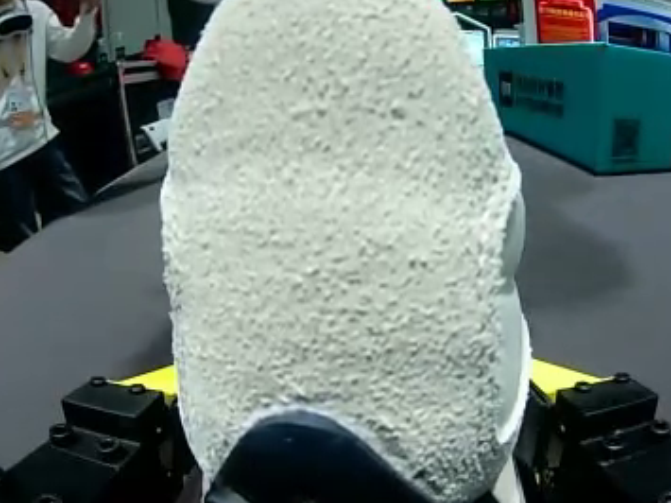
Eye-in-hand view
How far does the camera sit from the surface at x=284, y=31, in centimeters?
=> 5.3 cm or so.
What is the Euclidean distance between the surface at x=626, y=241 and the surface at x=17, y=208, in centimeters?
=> Estimated: 159.3 cm.
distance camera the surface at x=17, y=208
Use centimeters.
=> Its depth is about 108.9 cm.
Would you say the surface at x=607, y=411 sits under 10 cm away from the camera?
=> Yes
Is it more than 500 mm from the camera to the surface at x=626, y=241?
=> No
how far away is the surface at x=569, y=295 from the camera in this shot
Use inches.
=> Approximately 7.2 in.
